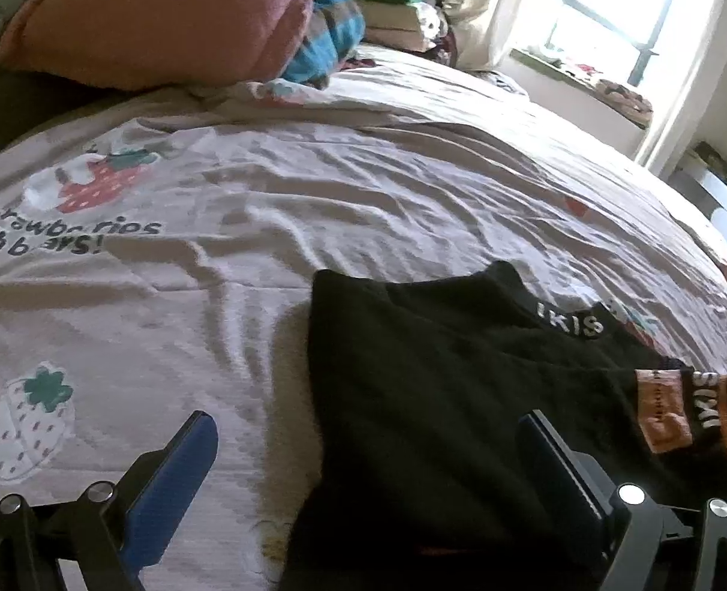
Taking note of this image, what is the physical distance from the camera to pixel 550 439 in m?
0.09

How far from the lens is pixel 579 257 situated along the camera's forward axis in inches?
15.83

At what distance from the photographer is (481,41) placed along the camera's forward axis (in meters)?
1.85

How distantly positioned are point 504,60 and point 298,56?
91.92 inches

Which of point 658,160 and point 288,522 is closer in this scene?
point 288,522

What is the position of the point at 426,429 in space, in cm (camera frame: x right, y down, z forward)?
(3.1, 6.5, 17.2)

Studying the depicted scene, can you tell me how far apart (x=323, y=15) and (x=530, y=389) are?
0.64m

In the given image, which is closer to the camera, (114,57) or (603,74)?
(114,57)

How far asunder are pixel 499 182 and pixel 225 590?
0.50m

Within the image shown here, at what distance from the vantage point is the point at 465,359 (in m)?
0.23

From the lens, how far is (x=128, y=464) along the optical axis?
134 millimetres

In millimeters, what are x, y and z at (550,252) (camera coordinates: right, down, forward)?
(215, -51, 385)

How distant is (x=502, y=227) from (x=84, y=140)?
471 mm

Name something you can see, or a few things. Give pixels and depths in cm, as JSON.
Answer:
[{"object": "strawberry-print bedsheet", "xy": [244, 190], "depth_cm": 30.0}, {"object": "small black garment", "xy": [424, 388], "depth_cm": 19.5}]

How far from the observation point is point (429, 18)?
51.23 inches

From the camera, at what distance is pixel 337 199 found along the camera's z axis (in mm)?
322

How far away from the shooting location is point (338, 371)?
0.19m

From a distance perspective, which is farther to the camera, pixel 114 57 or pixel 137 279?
pixel 114 57
